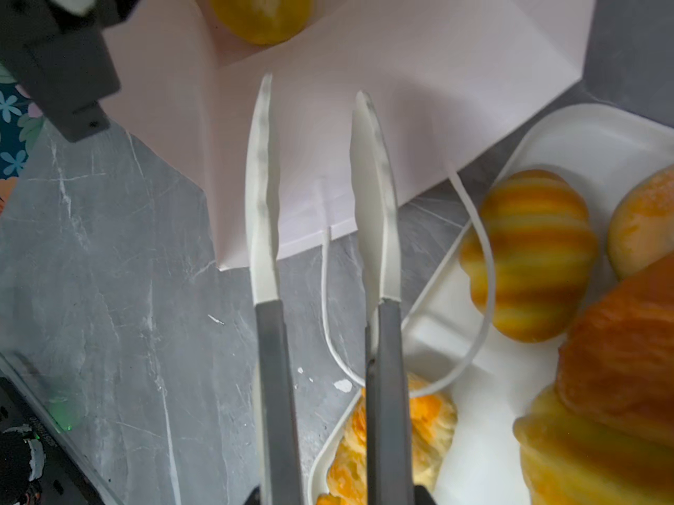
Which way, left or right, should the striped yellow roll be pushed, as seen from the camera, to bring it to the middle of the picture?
Left.
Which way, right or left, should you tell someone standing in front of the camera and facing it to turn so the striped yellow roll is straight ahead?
Left.
